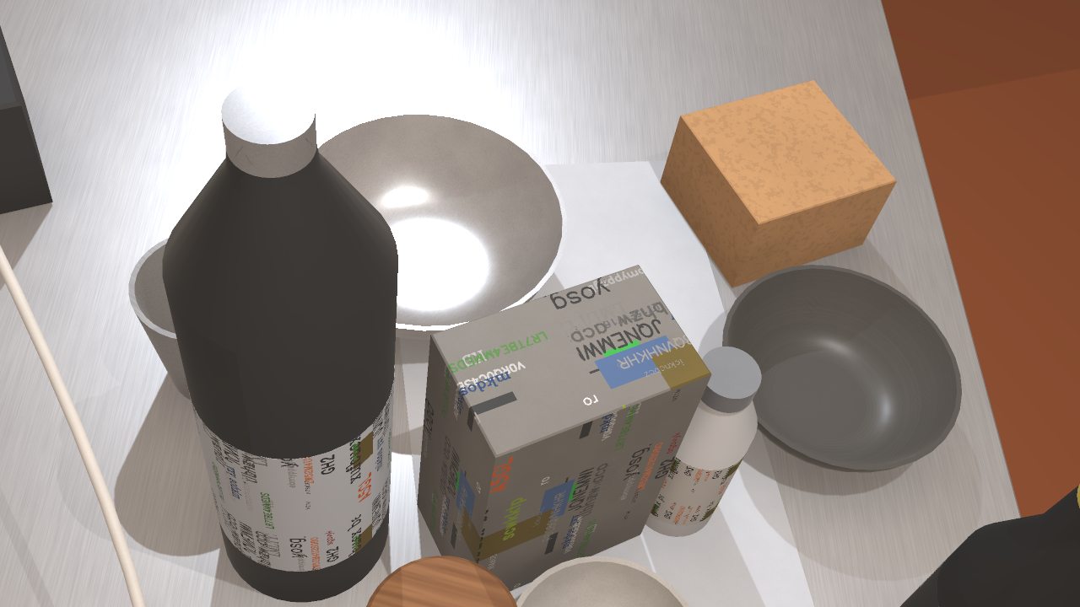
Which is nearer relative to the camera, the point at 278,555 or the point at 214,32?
the point at 278,555

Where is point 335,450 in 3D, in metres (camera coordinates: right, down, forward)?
(-0.085, 0.061, 0.484)

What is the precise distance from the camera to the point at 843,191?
0.731 m

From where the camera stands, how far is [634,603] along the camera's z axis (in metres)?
0.604

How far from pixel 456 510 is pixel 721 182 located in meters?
0.291

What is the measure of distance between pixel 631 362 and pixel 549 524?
0.346 ft

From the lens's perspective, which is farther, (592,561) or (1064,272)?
(1064,272)

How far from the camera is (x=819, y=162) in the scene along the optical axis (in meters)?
0.745

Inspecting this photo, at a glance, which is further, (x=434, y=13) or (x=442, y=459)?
(x=434, y=13)

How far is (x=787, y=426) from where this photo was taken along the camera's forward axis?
697 millimetres

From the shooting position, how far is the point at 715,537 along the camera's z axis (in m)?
0.652

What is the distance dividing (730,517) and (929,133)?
1.443 m

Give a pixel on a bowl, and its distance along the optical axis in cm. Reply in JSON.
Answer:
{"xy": [454, 213], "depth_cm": 76.1}

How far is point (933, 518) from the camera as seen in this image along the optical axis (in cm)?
67.7

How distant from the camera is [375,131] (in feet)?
2.435

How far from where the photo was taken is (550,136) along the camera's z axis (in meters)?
0.823

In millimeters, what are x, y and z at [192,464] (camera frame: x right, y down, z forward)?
(-192, 89, 640)

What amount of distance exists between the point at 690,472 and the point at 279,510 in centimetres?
20.7
